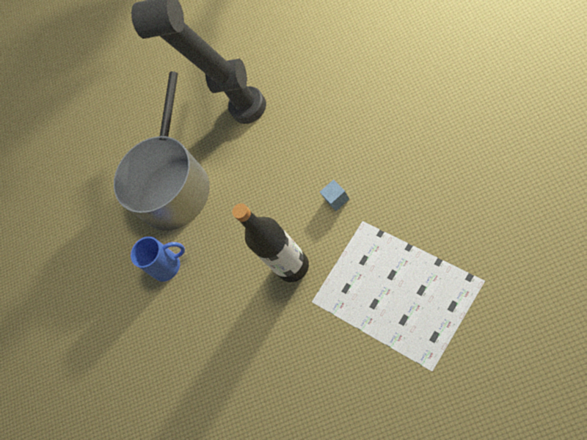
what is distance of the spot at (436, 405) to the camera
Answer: 1.39 metres
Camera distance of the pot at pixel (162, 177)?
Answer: 1.83 metres
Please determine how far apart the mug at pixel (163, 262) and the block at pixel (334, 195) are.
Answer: 0.42 metres
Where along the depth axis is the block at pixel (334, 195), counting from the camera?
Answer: 1.60 metres
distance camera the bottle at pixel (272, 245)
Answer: 1.43 metres
